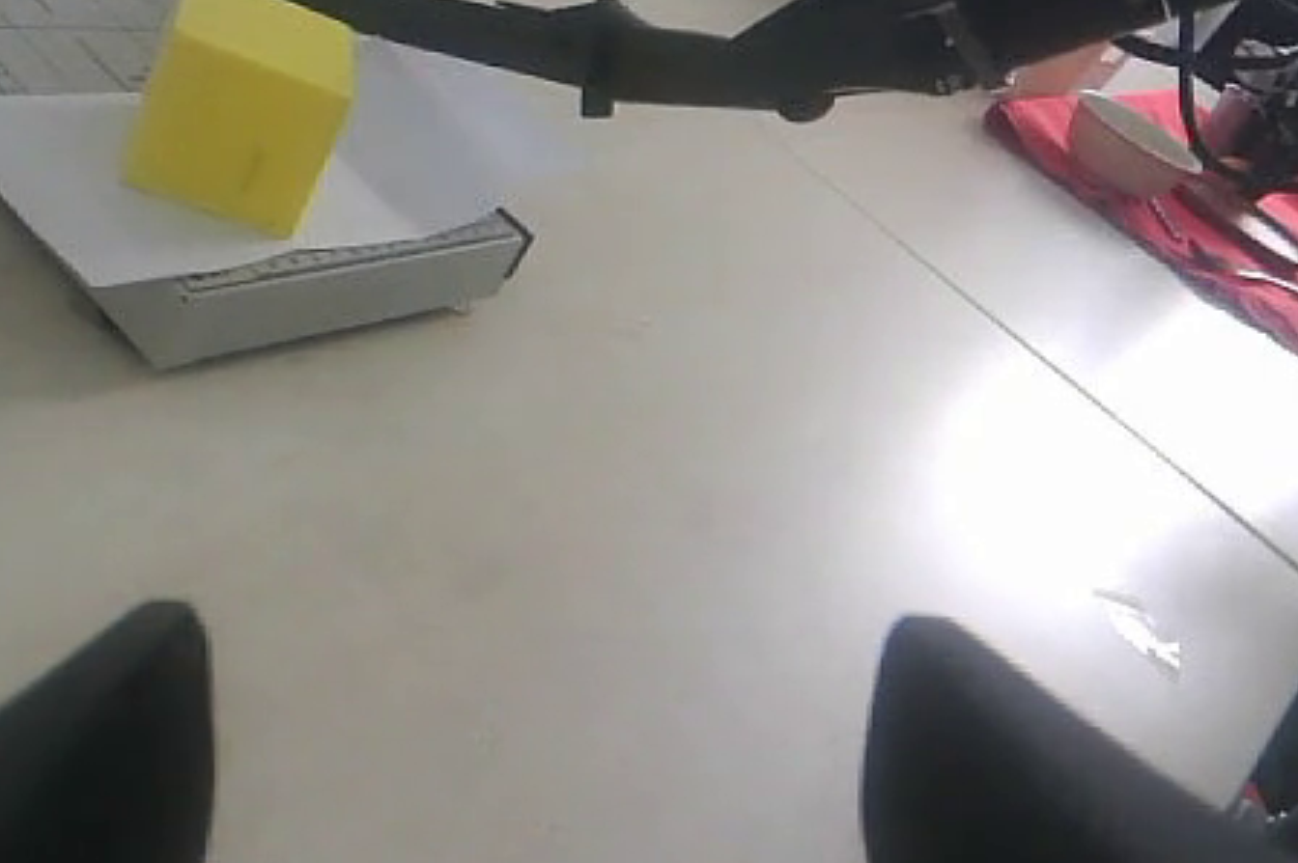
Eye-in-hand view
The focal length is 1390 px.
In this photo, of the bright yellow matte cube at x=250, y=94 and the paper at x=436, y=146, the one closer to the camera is the bright yellow matte cube.
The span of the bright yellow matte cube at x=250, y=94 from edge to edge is 2.4 in.
